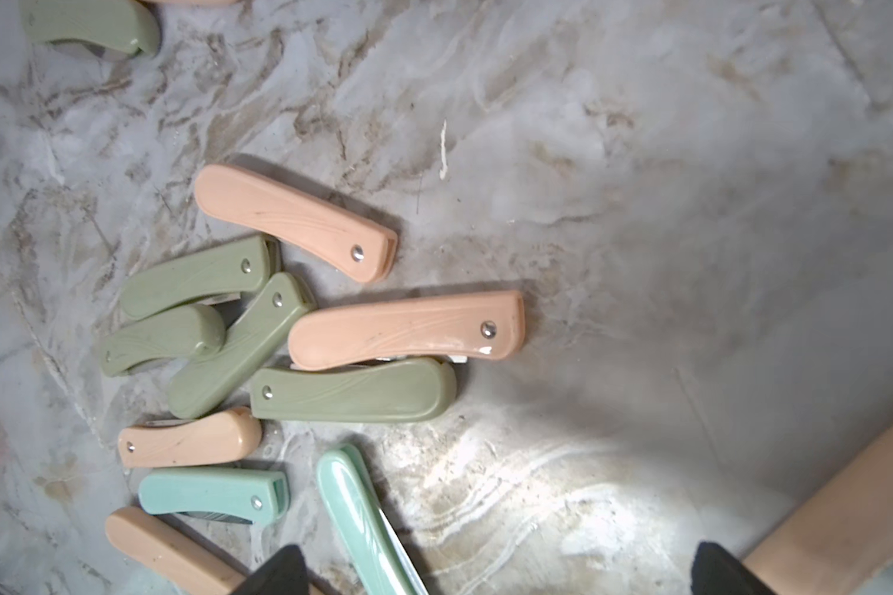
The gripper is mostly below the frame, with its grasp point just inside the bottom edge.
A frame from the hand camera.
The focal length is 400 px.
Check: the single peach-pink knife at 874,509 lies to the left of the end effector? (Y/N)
N
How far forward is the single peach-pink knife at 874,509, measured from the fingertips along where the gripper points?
0.011 m
